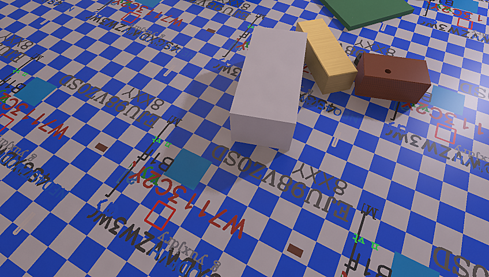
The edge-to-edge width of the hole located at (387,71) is 0.6 centimetres.
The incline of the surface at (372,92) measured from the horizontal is 90°.
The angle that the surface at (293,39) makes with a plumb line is 90°.
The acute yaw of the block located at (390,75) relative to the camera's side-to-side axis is 11°.
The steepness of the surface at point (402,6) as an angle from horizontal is 0°.
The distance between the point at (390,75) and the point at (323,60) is 6.8 centimetres.
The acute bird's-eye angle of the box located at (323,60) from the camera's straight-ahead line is 15°.
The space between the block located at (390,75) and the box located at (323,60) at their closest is 0.5 centimetres.
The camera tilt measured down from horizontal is 57°.
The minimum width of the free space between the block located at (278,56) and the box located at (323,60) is 0.6 centimetres.
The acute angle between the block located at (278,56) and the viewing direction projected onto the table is 11°.
